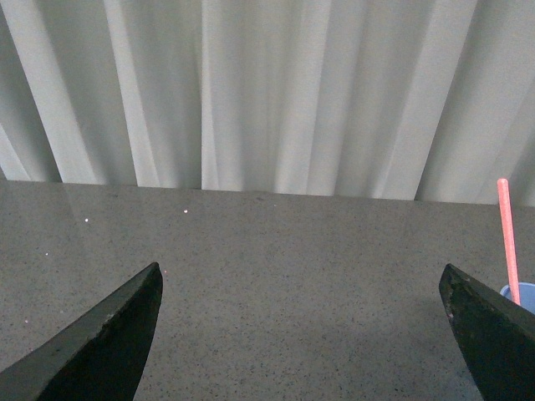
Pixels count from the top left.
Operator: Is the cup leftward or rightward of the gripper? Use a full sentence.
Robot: To line up with the cup, the gripper must shift right.
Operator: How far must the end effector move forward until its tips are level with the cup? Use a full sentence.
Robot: The forward distance from the fingertips along the gripper's axis to the cup is 17.3 centimeters.
